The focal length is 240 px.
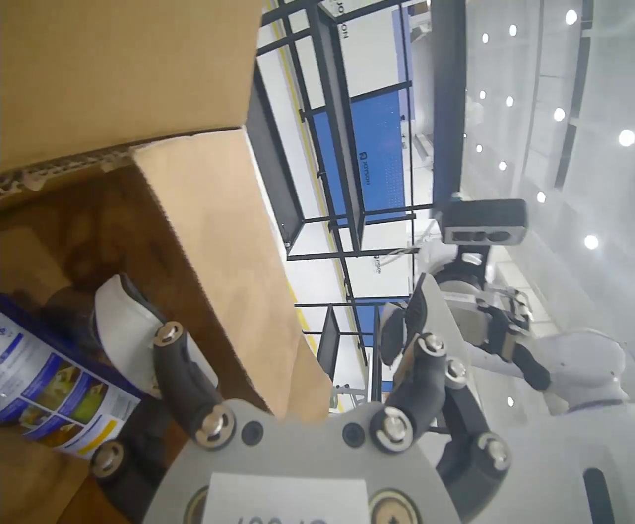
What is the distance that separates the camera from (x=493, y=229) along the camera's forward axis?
201 millimetres

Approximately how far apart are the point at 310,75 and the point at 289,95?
0.979 feet

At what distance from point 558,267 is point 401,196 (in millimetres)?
3560

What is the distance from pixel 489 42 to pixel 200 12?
6891 mm

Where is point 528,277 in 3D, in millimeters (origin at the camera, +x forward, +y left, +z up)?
(4394, -4383, -213)

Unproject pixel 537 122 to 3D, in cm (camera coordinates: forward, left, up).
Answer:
(379.4, -409.5, 252.0)

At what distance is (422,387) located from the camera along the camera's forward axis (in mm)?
66

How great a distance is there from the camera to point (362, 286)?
3726mm

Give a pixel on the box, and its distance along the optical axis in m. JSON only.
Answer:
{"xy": [225, 245], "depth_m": 0.154}

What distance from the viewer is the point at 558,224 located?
3801mm

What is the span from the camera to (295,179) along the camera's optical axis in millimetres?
2565

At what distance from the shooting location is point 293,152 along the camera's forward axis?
2.520m

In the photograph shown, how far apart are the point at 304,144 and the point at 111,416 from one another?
9.878ft

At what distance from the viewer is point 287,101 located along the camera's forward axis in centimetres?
235.5

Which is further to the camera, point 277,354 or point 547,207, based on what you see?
point 547,207

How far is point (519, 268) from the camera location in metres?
4.563

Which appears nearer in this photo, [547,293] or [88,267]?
[88,267]
